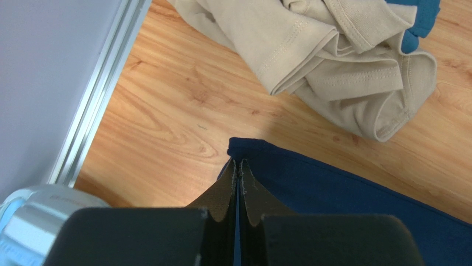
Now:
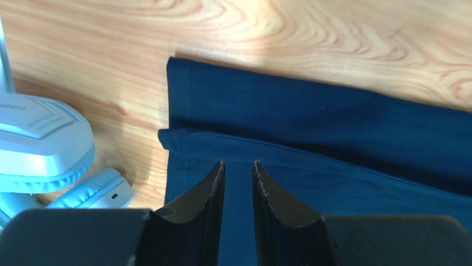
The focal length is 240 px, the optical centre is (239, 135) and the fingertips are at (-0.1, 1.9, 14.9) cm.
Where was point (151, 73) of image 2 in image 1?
[181, 196]
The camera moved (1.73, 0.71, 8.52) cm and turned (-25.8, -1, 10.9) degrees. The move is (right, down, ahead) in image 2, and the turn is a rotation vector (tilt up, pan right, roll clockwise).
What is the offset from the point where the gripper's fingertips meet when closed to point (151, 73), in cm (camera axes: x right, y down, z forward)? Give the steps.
Match in image 1: (181, 196)
Lens distortion: small
With the camera's turn undone = (181, 196) rotated by (25.8, 1, -10.9) degrees = (189, 96)
Disparity in x = 189 − 151 = 38 px
Pixels from centre = 189 − 239 = -50 px
Depth = (focal length × move right − pixels from centre × move ahead) ÷ disparity = (240 × 1.73 − (-50) × 8.52) ÷ 38 = (415.2 − (-426)) ÷ 38 = 841.2 ÷ 38 = 22.1 cm
Right of the camera = (x − centre x) × depth ÷ focal length = (151 − 239) × 22.1 ÷ 240 = -8.1 cm
Down from the camera = (y − centre y) × depth ÷ focal length = (73 − 135) × 22.1 ÷ 240 = -5.7 cm
From the fingertips = (right, down, depth) − fingertips = (-8.1, -5.7, 22.1) − (-0.1, 1.9, 14.9) = (-8.0, -7.6, 7.2) cm
Between the fingers? no
